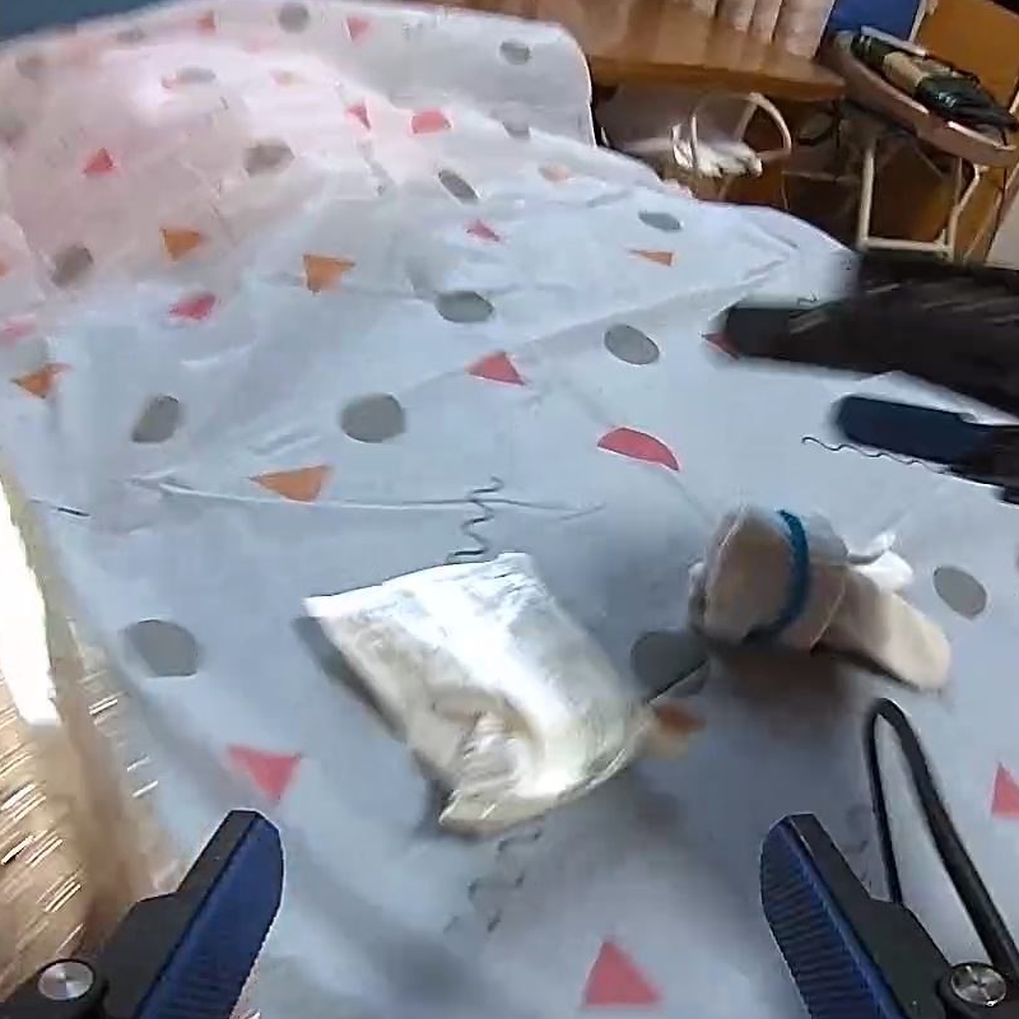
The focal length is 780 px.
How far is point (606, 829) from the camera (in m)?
0.252
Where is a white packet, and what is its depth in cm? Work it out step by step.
Pixel: (493, 683)
Endpoints: (398, 727), (570, 618)
Apparent span = √((570 - 398)² + (727 - 618)²) = 204 px
Actual span ≈ 7.4 cm
Depth = focal length · actual span / apparent span = 780 · 7.4 / 204 = 28.3 cm
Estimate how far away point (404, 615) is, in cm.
27.6
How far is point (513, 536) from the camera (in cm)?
32.1
